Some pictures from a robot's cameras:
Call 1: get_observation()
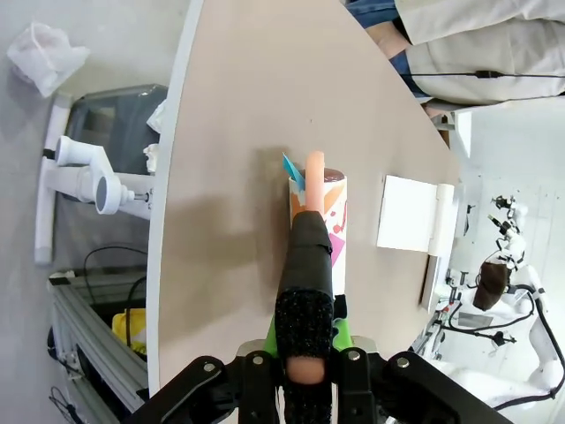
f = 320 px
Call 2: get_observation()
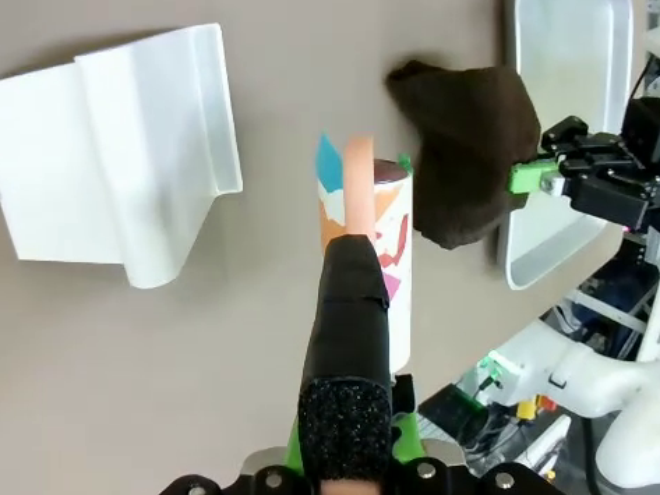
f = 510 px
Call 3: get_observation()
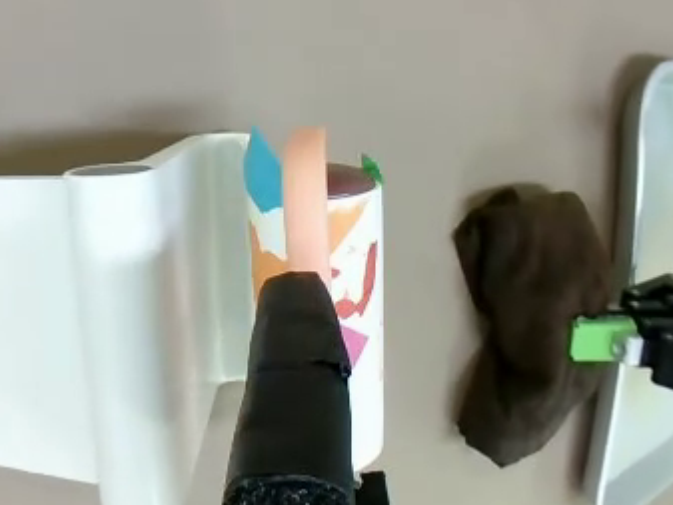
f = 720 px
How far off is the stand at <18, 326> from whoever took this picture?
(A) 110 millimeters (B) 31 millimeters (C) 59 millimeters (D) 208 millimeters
(D) 208 millimeters

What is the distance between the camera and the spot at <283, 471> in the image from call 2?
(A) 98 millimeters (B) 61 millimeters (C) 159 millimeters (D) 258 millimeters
(A) 98 millimeters

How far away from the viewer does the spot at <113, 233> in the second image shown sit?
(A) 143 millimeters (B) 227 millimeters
(B) 227 millimeters

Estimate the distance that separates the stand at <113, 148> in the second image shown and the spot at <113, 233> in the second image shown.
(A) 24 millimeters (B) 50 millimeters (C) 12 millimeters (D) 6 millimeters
(B) 50 millimeters

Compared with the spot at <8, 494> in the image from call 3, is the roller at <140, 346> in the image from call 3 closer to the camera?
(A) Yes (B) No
(A) Yes

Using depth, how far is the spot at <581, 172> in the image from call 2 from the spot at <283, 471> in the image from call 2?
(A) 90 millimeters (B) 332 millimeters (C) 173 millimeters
(B) 332 millimeters

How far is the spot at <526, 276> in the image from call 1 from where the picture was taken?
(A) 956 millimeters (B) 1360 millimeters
(A) 956 millimeters

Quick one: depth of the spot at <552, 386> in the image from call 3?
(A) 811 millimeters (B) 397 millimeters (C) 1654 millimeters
(B) 397 millimeters

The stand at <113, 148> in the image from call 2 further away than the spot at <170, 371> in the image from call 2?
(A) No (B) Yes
(A) No

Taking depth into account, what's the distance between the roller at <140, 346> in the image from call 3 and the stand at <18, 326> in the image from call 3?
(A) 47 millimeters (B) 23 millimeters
(A) 47 millimeters

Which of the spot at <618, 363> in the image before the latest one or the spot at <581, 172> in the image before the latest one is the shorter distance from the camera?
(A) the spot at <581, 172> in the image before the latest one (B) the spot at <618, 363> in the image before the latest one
(A) the spot at <581, 172> in the image before the latest one

